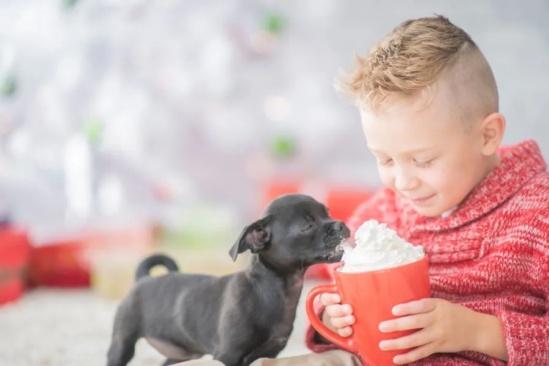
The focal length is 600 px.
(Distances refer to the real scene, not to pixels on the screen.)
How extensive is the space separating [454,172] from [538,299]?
0.86 feet

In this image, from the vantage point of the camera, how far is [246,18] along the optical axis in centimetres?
313

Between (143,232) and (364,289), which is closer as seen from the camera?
(364,289)

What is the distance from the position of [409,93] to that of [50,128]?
2459 mm

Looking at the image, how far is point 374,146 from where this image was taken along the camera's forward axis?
1.06m

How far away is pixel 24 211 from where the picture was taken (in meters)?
3.06

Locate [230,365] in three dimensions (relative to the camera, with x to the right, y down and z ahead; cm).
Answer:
(-7, 31, 101)

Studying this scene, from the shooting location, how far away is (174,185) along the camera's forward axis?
3168 millimetres

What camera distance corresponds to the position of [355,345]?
918 millimetres

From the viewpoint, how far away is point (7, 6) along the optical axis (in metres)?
3.00

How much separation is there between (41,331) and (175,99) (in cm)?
155

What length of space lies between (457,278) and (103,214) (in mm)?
2369

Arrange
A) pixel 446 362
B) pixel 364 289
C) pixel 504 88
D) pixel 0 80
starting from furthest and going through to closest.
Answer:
pixel 0 80, pixel 504 88, pixel 446 362, pixel 364 289

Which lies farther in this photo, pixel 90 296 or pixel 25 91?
pixel 25 91

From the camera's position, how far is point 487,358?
101 cm

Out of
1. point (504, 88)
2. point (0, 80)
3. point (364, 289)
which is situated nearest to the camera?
point (364, 289)

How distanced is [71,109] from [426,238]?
2380mm

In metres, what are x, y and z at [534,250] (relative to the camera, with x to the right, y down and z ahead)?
(0.44, 0.11, 1.00)

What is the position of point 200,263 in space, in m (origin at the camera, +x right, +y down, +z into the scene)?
(-0.30, 0.33, 2.46)

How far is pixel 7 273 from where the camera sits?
2.39 meters

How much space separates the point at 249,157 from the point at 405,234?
2.02 m

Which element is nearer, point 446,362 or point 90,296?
point 446,362

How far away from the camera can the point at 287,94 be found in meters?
3.15
